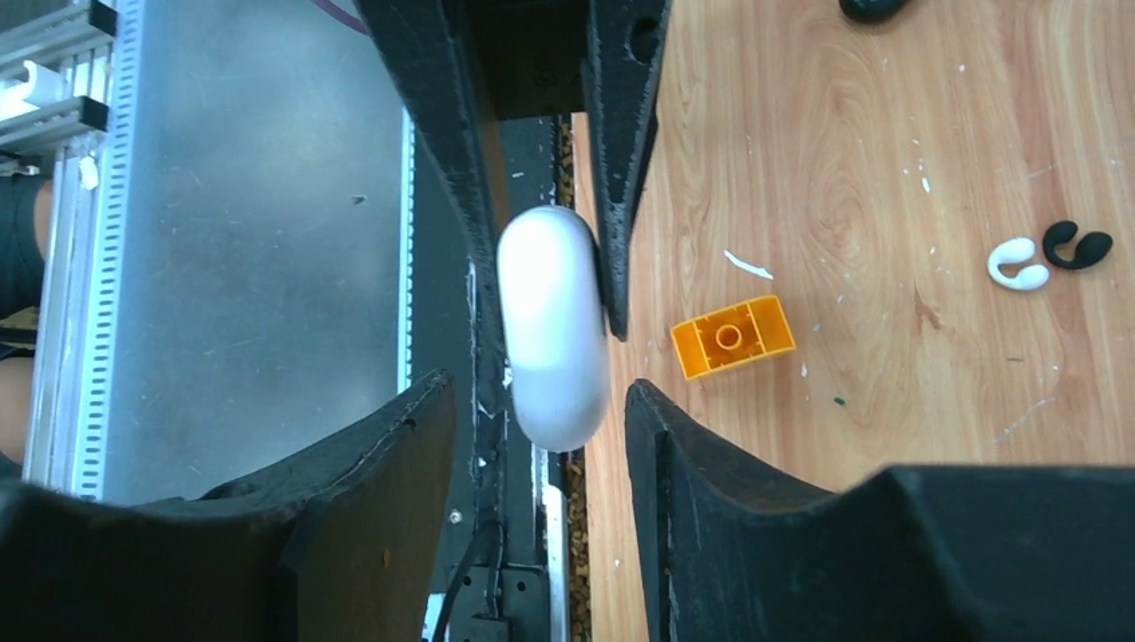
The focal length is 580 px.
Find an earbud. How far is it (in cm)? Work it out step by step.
Pixel: (1015, 250)
Edge pixels: (1003, 242), (1027, 290)
Size in pixels = √((1027 - 1003)² + (290 - 242)²) = 54 px
Actual size ≈ 2.7 cm
Depth = focal length · actual size / size in pixels = 580 · 2.7 / 54 = 29.0 cm
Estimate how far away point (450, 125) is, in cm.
13.6
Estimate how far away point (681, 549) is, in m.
0.08
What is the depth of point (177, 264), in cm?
53.5
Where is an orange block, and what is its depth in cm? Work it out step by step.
Pixel: (739, 335)
Edge pixels: (677, 354), (786, 320)
Size in pixels = √((786 - 677)² + (354 - 320)²) = 114 px
Actual size ≈ 6.2 cm
Depth = focal length · actual size / size in pixels = 580 · 6.2 / 114 = 31.5 cm
